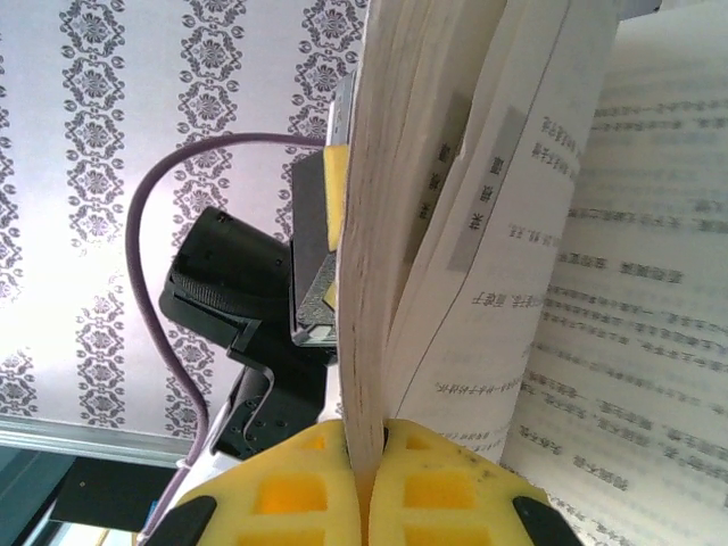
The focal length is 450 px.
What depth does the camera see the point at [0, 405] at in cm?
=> 70.8
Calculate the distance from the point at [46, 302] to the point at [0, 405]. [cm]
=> 22.1
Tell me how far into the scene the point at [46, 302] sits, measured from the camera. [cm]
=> 63.8
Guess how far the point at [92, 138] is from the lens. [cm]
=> 55.4
